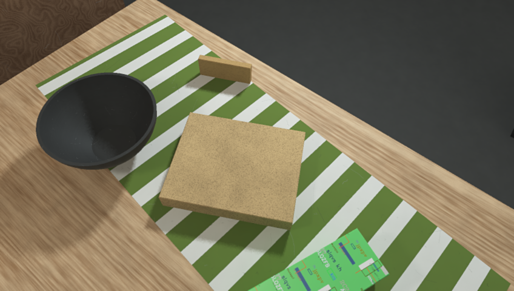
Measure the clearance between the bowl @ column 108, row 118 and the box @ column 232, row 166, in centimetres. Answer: 4
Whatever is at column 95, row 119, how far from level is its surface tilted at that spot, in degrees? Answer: 50
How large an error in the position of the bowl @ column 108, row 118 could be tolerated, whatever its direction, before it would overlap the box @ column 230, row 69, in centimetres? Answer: 11
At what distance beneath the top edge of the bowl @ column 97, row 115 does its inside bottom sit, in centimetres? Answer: 6
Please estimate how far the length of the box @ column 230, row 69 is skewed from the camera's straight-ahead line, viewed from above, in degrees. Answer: 80
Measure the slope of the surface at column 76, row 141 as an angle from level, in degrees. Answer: 51
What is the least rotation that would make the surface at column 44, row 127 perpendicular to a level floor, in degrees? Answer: 14
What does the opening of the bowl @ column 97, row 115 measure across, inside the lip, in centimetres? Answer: 14
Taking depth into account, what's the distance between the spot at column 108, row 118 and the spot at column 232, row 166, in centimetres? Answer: 20
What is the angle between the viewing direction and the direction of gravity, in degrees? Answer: 32
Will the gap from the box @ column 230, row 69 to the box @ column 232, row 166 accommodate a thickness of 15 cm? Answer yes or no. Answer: no
